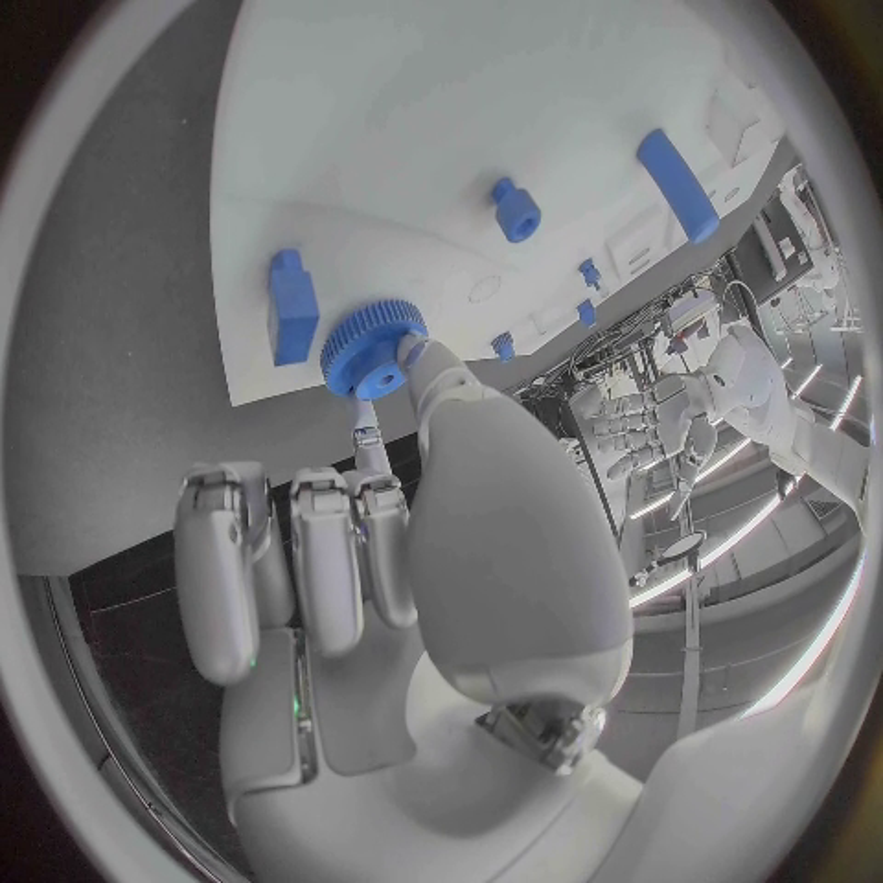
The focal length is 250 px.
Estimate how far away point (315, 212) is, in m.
0.059
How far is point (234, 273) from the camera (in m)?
0.060
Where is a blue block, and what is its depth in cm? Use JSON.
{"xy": [293, 304], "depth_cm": 6.3}
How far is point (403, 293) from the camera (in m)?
0.120
